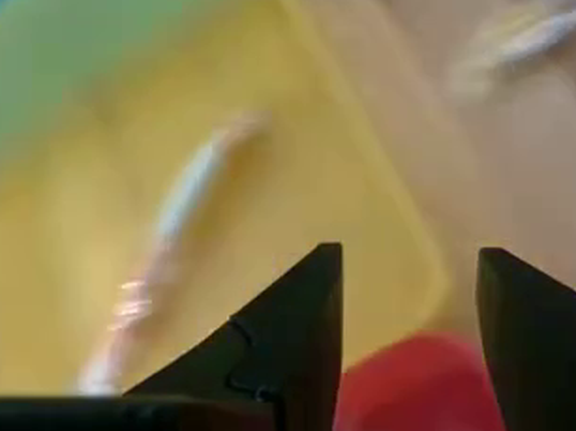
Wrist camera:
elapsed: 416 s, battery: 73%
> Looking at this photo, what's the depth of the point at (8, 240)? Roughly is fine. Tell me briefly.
Roughly 0.32 m from the viewpoint.
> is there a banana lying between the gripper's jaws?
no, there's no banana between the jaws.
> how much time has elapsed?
416 seconds have elapsed.
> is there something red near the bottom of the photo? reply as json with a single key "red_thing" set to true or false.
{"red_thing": true}
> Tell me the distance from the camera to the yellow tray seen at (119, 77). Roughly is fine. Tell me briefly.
0.30 m from the camera.
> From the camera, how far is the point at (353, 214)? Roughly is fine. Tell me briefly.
Roughly 0.24 m from the viewpoint.
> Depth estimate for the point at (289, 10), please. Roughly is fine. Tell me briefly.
Somewhere near 0.26 m.
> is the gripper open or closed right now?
it's open
